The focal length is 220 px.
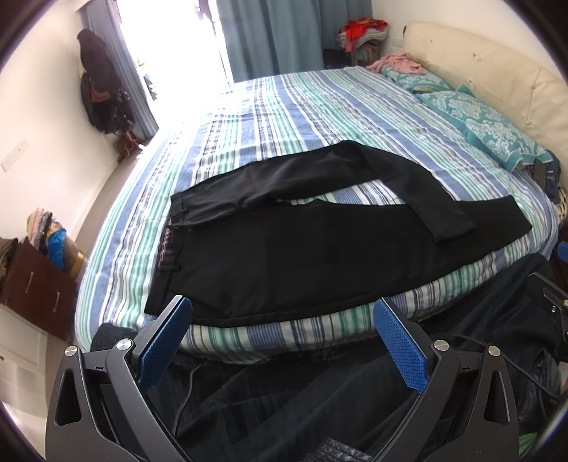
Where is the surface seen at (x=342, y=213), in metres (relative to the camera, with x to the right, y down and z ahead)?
(0.115, -0.041, 0.408)

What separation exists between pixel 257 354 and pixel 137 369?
0.312 m

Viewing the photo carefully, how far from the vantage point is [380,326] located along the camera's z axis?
0.102m

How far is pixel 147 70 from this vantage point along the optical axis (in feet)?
6.506

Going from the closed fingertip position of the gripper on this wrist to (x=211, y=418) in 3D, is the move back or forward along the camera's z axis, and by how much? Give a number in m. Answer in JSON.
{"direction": "forward", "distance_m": 0.044}

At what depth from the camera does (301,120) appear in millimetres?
774

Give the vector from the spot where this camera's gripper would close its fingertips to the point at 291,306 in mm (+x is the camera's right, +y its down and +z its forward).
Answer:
(15, 71, 183)

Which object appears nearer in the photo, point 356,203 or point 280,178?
point 356,203

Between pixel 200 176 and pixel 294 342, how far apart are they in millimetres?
527

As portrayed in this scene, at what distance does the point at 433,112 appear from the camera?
742 mm

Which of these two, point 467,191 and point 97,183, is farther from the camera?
point 97,183

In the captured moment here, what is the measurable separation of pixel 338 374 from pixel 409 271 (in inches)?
8.08

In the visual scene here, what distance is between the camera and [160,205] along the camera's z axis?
556 millimetres

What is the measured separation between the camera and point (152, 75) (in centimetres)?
213.7

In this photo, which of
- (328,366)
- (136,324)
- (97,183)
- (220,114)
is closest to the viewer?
(328,366)

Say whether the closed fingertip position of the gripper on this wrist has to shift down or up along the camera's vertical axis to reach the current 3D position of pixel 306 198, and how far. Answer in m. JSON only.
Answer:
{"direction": "up", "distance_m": 0.114}

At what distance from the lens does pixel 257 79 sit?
1379mm

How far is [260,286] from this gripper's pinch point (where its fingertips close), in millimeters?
218

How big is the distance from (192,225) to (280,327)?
28.1 cm

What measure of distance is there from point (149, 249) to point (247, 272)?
27.4 cm

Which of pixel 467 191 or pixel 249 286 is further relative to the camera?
pixel 467 191

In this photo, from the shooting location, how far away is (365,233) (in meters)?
0.381

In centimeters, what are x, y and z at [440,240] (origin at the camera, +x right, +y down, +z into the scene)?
(30.3, 1.0, 34.2)

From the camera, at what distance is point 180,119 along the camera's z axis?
3.442ft

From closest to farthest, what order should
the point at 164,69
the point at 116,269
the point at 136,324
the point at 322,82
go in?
1. the point at 136,324
2. the point at 116,269
3. the point at 322,82
4. the point at 164,69

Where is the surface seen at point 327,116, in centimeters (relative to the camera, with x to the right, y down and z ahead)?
(18.3, -48.0, 78.6)

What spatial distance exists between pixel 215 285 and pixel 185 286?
0.060 metres
